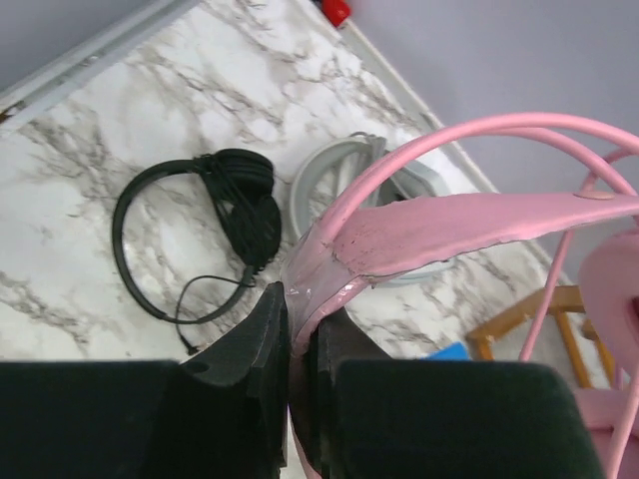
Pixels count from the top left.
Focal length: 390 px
What does the black headphones located at <236, 175> measure across? Use millimeters. Tell me briefly.
Answer:
About 166mm.
How far off is the pink headphones located at <355, 248> from whoever took this picture? Use millimeters. Tell me briefly.
Answer:
Around 114mm.
Checking: how far is the black headphones located at <236, 175> from my camera right now? Use millimeters. Tell me briefly.
Answer:
About 377mm from the camera.
